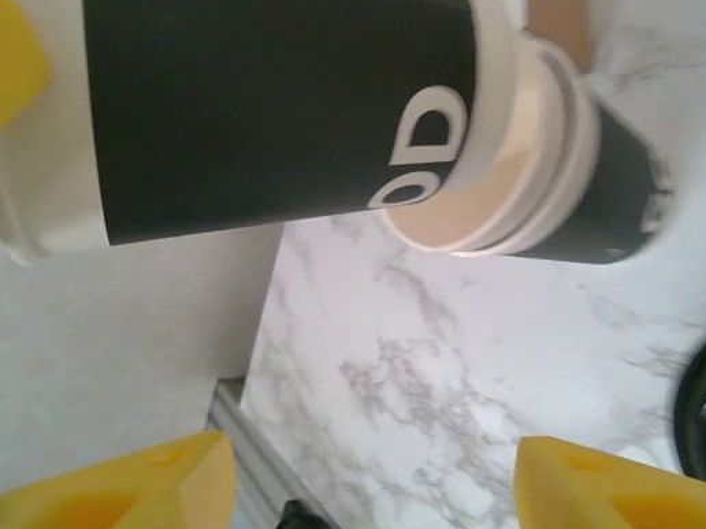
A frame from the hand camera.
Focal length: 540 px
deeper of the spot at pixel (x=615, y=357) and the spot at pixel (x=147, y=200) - The spot at pixel (x=615, y=357).
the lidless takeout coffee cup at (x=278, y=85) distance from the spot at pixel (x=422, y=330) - 11.7 inches.
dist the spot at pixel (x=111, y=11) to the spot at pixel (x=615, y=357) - 10.3 inches.
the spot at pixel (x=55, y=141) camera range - 3.5 inches.
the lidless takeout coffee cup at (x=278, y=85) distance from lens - 4.0 inches.
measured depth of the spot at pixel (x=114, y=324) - 22.2 inches.
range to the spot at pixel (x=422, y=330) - 15.0 inches.
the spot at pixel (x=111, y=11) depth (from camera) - 3.4 inches.
